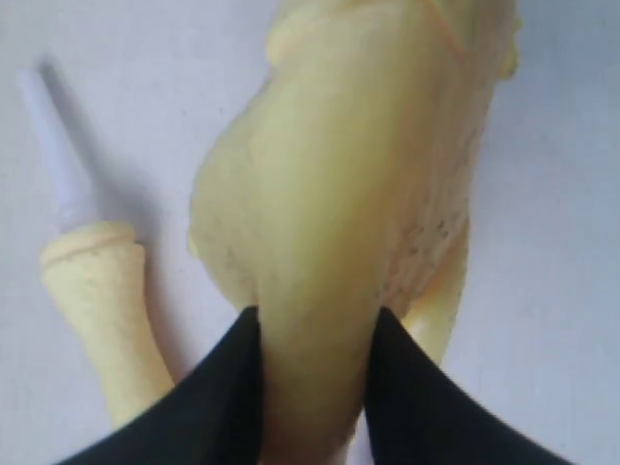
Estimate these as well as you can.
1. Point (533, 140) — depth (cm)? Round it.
It's about 21 centimeters away.
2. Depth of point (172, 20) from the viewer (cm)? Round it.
That's 25 centimeters.
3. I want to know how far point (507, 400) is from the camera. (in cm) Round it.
Somewhere near 20 centimeters.
